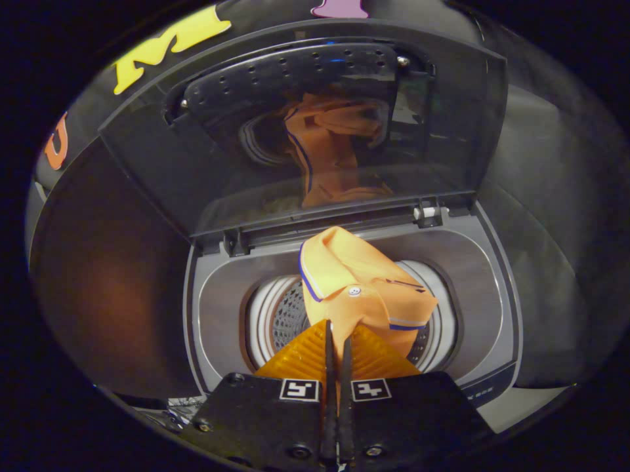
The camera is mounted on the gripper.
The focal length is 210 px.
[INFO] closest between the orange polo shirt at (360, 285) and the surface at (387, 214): the orange polo shirt at (360, 285)
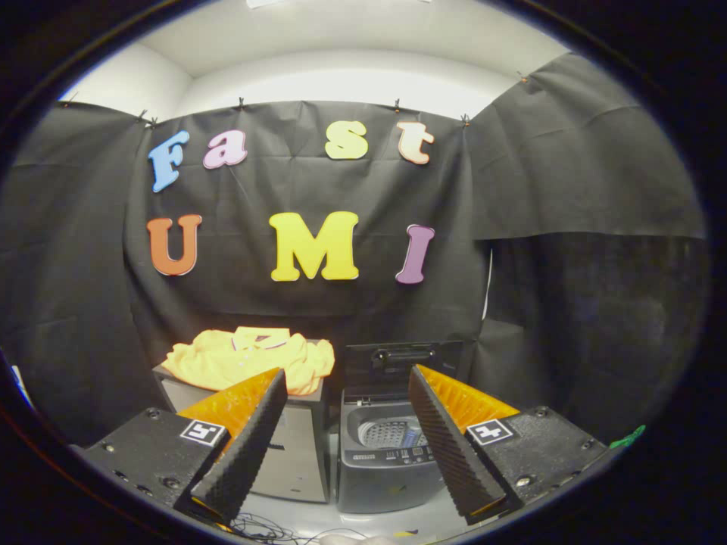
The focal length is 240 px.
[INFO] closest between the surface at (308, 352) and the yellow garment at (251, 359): the yellow garment at (251, 359)
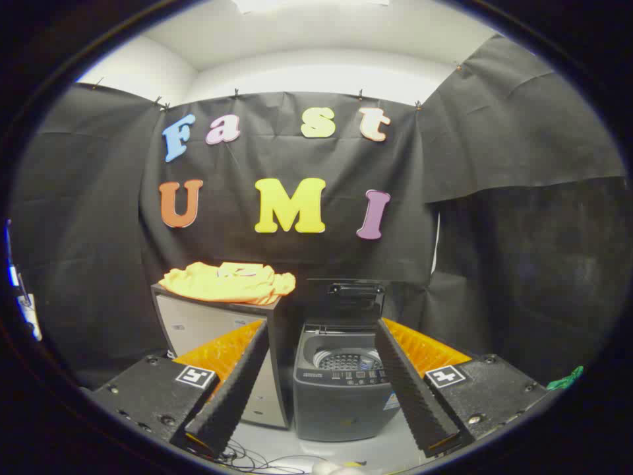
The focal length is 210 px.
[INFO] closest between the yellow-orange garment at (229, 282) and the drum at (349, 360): the yellow-orange garment
